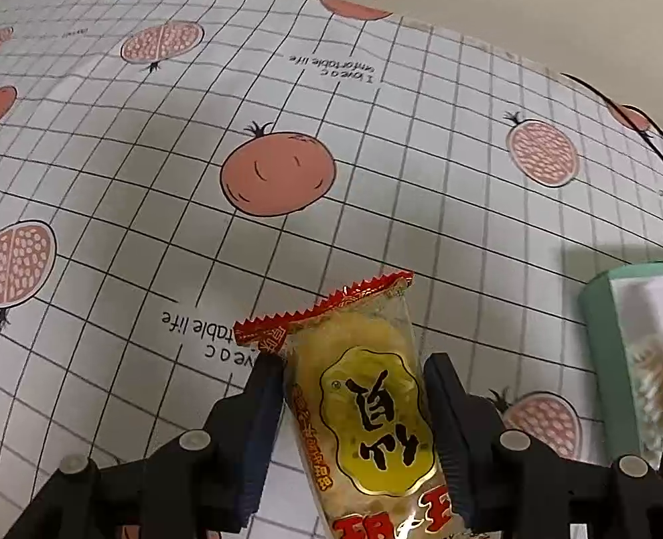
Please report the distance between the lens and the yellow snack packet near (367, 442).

approx. 10.3 cm

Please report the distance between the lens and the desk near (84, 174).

approx. 23.3 cm

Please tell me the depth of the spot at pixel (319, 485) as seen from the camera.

approx. 10.2 cm

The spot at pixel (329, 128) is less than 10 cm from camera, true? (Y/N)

N

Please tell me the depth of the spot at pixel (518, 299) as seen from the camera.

approx. 22.5 cm

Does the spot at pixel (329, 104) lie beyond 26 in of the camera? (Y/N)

N

